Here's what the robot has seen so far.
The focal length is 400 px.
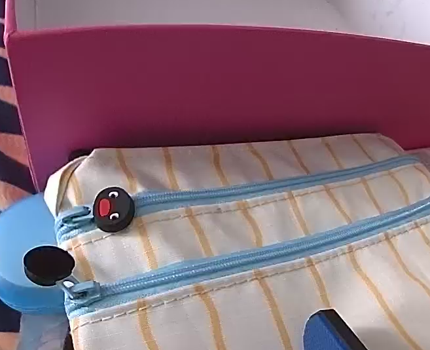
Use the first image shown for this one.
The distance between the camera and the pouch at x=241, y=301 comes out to 13.9 cm.
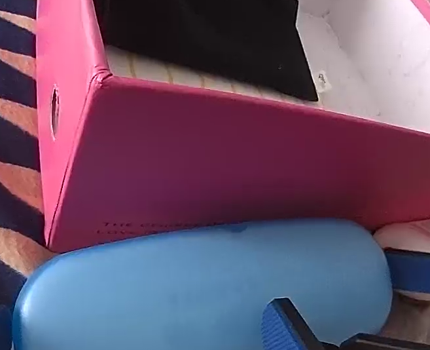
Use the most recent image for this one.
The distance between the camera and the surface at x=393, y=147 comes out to 14.2 cm.
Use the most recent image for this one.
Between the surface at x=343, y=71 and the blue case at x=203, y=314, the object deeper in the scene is the surface at x=343, y=71.
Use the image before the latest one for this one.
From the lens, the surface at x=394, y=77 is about 19.5 cm away.
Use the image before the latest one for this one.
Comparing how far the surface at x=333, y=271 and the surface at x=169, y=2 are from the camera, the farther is the surface at x=169, y=2.
